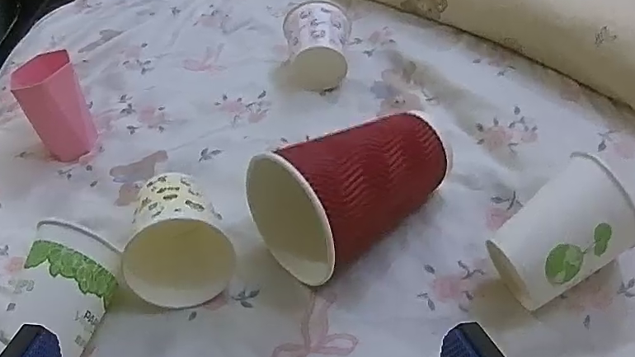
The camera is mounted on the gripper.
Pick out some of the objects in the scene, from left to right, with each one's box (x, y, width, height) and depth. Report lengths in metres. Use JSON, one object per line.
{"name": "pink plastic cup", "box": [10, 49, 88, 113], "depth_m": 0.418}
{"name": "small white paper cup", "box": [122, 173, 113, 135], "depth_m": 0.306}
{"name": "red paper cup", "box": [246, 113, 203, 173], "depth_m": 0.271}
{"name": "small white paper cup", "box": [283, 0, 67, 92], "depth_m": 0.455}

